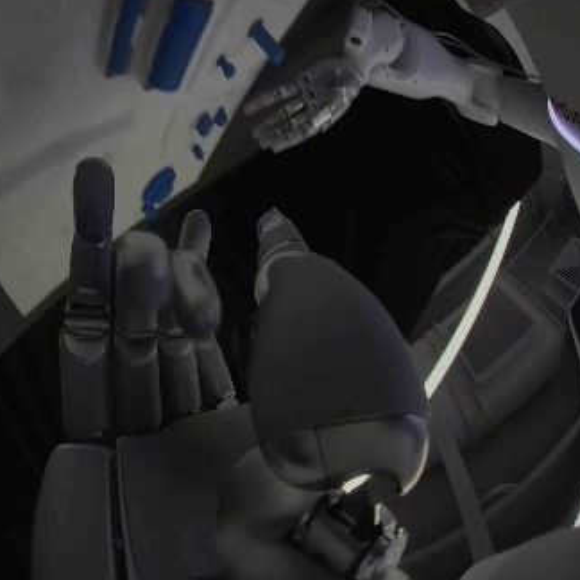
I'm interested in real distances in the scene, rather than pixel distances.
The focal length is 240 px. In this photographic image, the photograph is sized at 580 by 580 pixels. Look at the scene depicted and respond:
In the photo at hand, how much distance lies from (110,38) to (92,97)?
3.8cm

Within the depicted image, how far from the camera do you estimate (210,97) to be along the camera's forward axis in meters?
0.240

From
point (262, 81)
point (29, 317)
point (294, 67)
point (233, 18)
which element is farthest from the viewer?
point (294, 67)

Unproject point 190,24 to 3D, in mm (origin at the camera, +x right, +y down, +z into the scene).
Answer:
(-55, -133, 103)

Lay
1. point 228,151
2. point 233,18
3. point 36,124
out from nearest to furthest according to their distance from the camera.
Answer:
point 36,124, point 233,18, point 228,151

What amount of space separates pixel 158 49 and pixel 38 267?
0.224 meters

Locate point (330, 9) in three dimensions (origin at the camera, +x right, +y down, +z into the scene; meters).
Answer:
(0.087, -0.356, 0.288)

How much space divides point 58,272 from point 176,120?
8.64 inches

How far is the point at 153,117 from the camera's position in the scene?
18.1cm

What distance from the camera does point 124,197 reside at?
0.799ft

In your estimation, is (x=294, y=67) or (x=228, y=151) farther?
(x=228, y=151)

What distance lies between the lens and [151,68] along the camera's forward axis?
124 millimetres

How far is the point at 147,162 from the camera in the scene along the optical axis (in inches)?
9.22

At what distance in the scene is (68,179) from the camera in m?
0.133

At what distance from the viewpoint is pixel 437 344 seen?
253.8 centimetres

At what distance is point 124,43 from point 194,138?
0.736ft

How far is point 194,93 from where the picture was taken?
0.682 feet

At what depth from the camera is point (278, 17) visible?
0.679 feet

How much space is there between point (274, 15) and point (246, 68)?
0.071 m

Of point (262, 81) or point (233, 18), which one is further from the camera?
point (262, 81)

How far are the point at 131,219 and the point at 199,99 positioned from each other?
0.620ft

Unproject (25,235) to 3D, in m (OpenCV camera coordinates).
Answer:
(-0.221, -0.034, 0.119)

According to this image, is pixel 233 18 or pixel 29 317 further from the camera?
pixel 29 317
